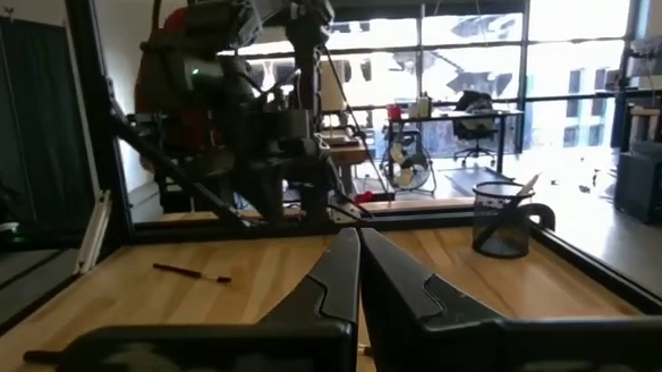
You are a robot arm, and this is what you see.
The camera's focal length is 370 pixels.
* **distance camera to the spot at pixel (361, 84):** 4348 mm.
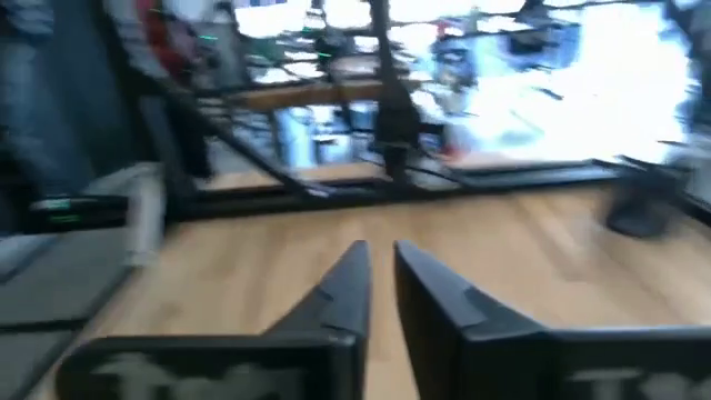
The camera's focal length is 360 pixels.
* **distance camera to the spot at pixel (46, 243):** 570 mm.
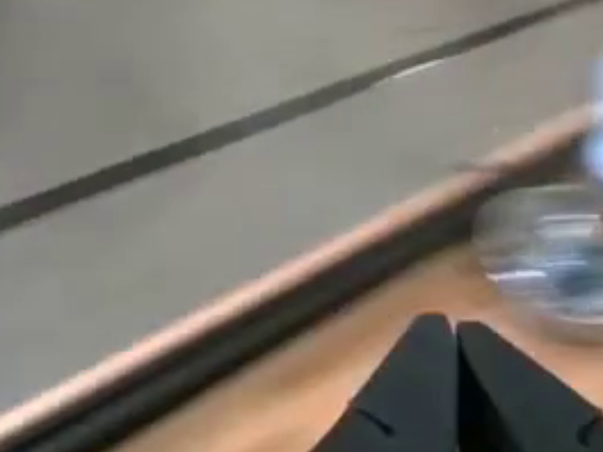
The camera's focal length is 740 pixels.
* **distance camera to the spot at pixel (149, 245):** 1544 mm.
